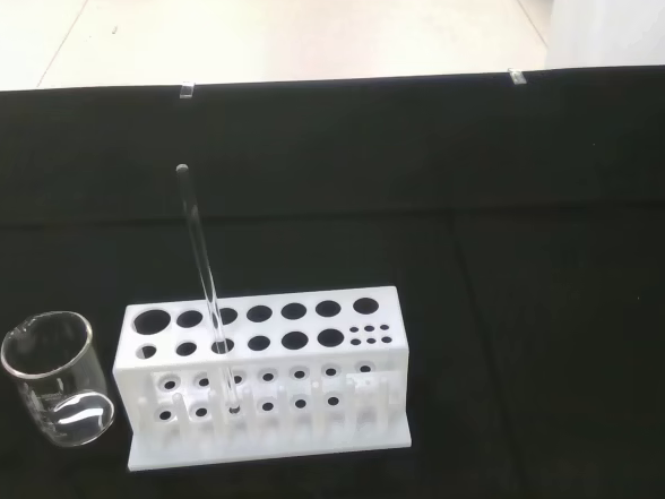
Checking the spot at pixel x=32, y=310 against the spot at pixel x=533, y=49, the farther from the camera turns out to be the spot at pixel x=533, y=49.
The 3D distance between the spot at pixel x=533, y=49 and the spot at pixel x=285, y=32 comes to 81.4 cm.
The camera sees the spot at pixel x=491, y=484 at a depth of 54.7 cm.
